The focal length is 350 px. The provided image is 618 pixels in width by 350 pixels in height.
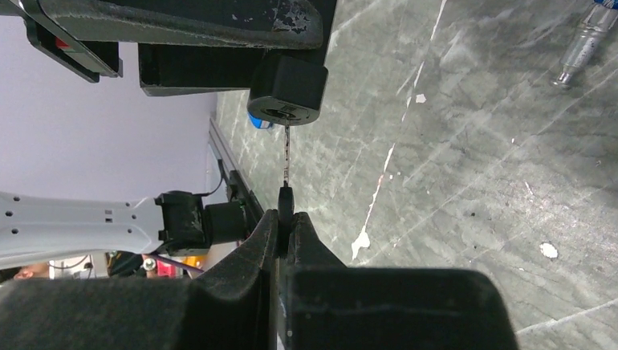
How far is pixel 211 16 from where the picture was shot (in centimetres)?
11.1

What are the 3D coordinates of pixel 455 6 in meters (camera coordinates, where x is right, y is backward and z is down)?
(0.083, -0.197, -0.095)

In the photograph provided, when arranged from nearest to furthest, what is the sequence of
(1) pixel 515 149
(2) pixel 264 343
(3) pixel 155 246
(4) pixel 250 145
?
(2) pixel 264 343 < (1) pixel 515 149 < (3) pixel 155 246 < (4) pixel 250 145

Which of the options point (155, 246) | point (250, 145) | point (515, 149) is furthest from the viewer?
point (250, 145)

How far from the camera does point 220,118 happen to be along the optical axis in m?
0.698

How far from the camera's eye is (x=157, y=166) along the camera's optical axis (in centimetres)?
76.1

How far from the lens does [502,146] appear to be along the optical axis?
17.9cm

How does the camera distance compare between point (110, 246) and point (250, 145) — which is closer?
point (110, 246)

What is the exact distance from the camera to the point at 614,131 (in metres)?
0.138

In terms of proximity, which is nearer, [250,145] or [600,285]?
[600,285]

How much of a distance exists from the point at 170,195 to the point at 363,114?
31.5cm

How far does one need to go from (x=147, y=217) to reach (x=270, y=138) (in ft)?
0.612

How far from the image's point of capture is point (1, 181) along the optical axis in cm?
63.7

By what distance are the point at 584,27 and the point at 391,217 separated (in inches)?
6.28

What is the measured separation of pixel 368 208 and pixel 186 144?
582 millimetres

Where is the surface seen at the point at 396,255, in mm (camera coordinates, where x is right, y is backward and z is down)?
(64, -258, 60)

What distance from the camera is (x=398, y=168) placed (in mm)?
249

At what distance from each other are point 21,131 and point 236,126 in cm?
38.7

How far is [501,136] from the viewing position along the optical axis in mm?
179

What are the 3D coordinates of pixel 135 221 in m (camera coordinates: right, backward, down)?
(-0.215, -0.425, 0.058)

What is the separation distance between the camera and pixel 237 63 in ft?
0.565

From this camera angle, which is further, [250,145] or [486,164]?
[250,145]

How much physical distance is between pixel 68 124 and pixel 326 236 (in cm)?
56.6
